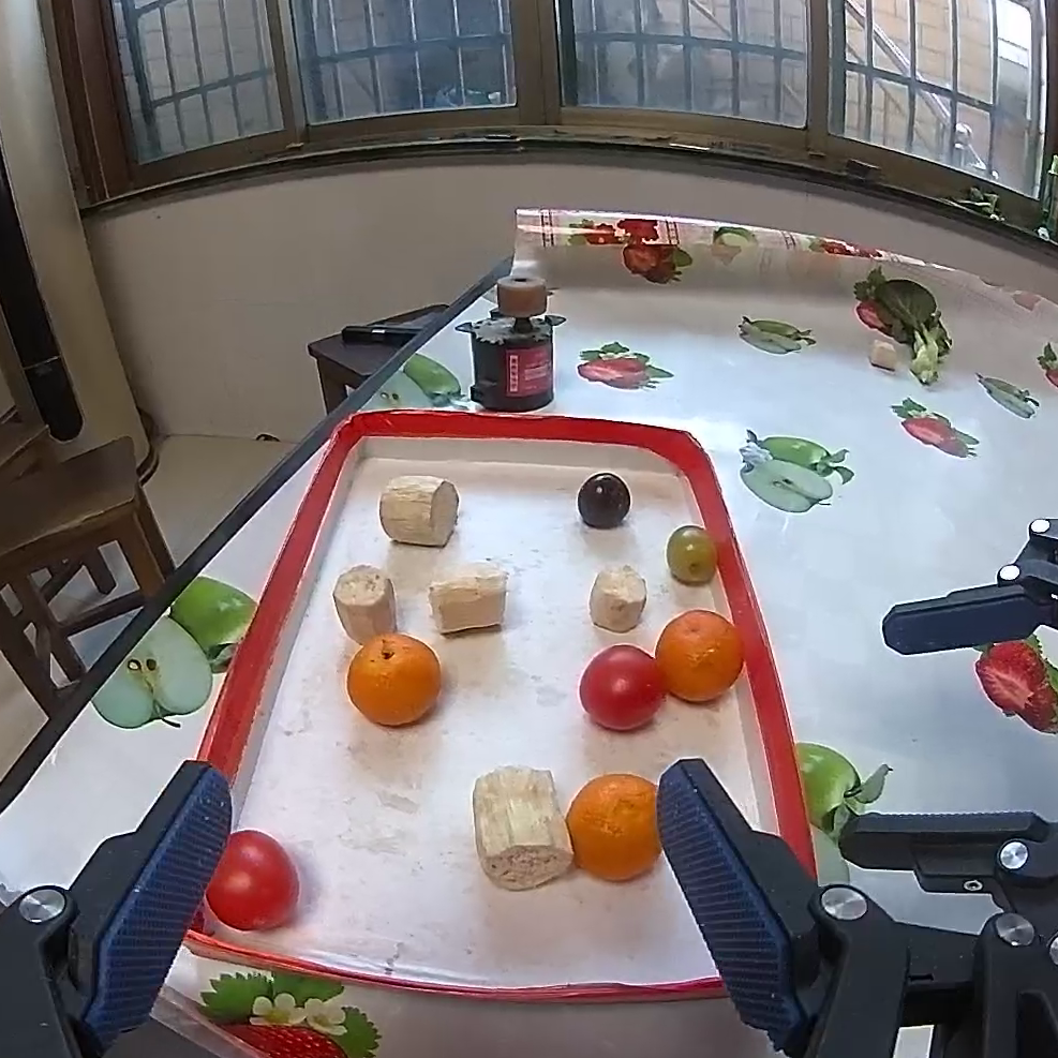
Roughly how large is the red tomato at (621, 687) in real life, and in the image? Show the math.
Real span ≈ 3.2 cm
Edges: (583, 707), (659, 669)
Span in the image = √((659 - 583)² + (707 - 669)²) = 85 px
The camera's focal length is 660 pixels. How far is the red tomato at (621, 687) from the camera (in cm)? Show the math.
Depth = focal length × real span / span in the image = 660 × 3.2 / 85 = 24.8 cm
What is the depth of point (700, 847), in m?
0.095
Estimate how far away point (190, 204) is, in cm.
151.9
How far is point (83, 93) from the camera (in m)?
1.318
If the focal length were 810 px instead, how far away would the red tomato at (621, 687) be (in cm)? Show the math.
Depth = focal length × real span / span in the image = 810 × 3.2 / 85 = 30.5 cm
